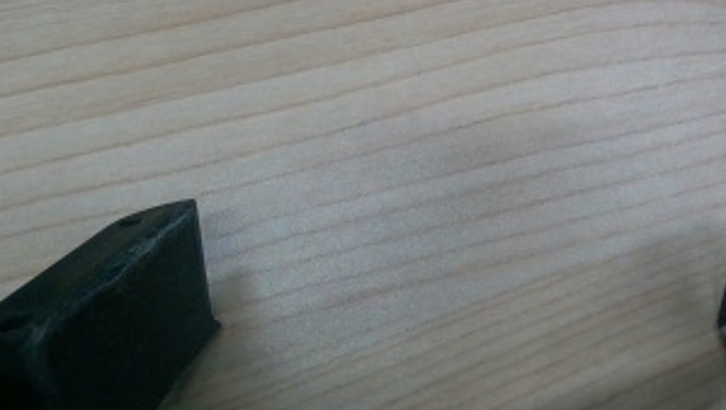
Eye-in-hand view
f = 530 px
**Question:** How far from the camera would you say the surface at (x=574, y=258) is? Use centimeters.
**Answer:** Maybe 9.1 centimeters.

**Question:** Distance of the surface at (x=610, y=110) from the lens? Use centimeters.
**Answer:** The surface at (x=610, y=110) sits about 10.4 centimeters away.

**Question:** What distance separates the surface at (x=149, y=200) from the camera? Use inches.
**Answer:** The camera is 4.1 inches from the surface at (x=149, y=200).

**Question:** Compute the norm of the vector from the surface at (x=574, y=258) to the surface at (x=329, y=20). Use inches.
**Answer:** approx 2.9 inches

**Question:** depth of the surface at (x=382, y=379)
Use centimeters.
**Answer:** Depth: 8.6 centimeters.

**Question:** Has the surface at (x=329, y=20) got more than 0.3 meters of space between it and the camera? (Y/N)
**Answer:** N

